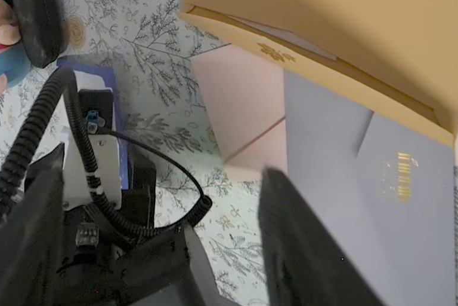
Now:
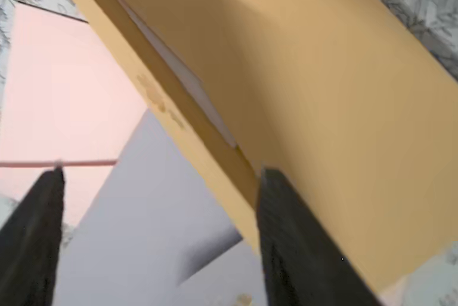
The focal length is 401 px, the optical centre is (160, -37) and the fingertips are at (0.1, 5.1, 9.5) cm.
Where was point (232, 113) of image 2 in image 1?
[323, 40]
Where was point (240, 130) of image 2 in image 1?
[333, 47]
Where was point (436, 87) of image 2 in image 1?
out of view
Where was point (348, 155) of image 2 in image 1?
[398, 24]
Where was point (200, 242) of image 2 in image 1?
[353, 133]
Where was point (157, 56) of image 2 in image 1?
[269, 35]
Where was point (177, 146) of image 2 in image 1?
[309, 78]
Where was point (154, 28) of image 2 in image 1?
[259, 21]
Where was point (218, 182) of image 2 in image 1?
[343, 83]
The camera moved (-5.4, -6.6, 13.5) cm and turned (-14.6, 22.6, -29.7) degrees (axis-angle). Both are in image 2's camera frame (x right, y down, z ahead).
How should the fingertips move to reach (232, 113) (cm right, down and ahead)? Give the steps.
Match in image 1: (323, 40)
Lens distortion: small
Corrected for the turn = (323, 40) rotated by (14.6, -22.6, 29.7) degrees = (132, -36)
Parallax in y = -36 - 113 = -149 px
Pixels from centre = -36 - (-37) = 1 px
Depth = (focal length * move down - pixels from centre * move ahead) / parallax = (401 * (-6.6) - 1 * 13.5) / (-149) = (-2646.6 - 13.5) / (-149) = -2660.1 / (-149) = 17.9 cm
Right of the camera: about 3.2 cm
Down from the camera: about 6.2 cm
Offset = (right, down, depth) - fingertips = (3.2, 6.2, 17.9) - (0.1, 5.1, 9.5) = (3.1, 1.1, 8.4) cm
Between the fingers? no
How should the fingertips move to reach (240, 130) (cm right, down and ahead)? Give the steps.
Match in image 1: (333, 47)
Lens distortion: small
Corrected for the turn = (333, 47) rotated by (14.6, -22.6, 29.7) degrees = (136, -27)
Parallax in y = -27 - 130 = -157 px
Pixels from centre = -27 - (-37) = 10 px
Depth = (focal length * move down - pixels from centre * move ahead) / parallax = (401 * (-6.6) - 10 * 13.5) / (-157) = (-2646.6 - 135) / (-157) = -2781.6 / (-157) = 17.7 cm
Right of the camera: about 3.6 cm
Down from the camera: about 6.9 cm
Offset = (right, down, depth) - fingertips = (3.6, 6.9, 17.7) - (0.1, 5.1, 9.5) = (3.5, 1.8, 8.2) cm
Between the fingers? no
